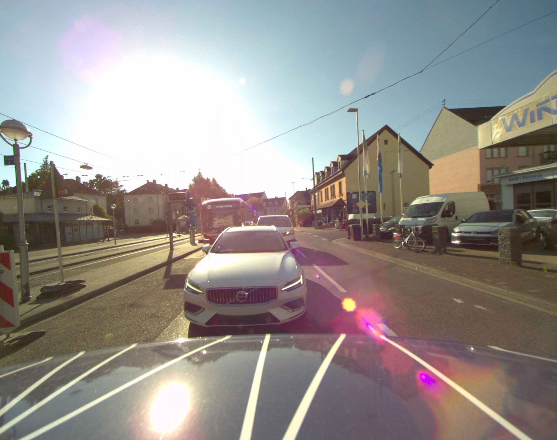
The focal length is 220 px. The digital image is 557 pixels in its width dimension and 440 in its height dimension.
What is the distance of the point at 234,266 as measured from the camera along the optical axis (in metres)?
3.67

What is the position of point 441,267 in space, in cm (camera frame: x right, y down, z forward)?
(494, 146, 698)

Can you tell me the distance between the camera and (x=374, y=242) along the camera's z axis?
13262mm

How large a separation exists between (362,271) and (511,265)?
11.9 ft

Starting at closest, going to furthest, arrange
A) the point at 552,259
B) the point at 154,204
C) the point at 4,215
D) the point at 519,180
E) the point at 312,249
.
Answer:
the point at 552,259, the point at 312,249, the point at 519,180, the point at 4,215, the point at 154,204

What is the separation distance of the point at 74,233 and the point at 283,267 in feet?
107

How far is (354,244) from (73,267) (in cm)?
1423

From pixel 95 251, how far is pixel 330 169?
32.8 meters

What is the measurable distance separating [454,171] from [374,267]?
1421 inches

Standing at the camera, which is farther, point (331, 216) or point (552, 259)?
point (331, 216)

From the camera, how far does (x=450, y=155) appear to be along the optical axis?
35188 millimetres

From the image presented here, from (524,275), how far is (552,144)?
18.4 feet

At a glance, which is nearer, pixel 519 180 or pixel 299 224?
pixel 519 180

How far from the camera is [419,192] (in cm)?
3015

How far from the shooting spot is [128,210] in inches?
2243

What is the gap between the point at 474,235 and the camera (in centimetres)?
876

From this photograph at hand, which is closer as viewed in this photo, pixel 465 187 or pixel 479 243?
pixel 479 243

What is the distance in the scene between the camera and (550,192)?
15.1m

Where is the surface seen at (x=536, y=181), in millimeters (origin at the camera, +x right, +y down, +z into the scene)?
(17052, -2538, 15640)

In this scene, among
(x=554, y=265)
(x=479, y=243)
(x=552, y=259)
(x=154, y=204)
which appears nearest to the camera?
(x=554, y=265)

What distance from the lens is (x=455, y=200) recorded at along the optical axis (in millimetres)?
11285

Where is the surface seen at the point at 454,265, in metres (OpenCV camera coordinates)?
(5.41, 1.43, 7.13)

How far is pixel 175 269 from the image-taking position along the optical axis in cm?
832
